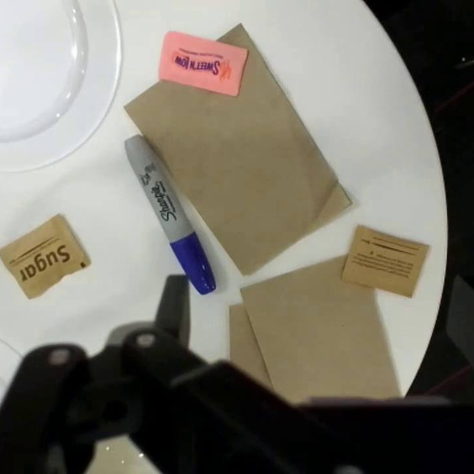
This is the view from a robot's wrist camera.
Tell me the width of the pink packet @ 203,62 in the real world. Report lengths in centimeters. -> 3.5 cm
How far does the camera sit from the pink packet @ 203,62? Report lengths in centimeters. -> 36.1 cm
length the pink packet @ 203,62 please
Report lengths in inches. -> 2.4 in
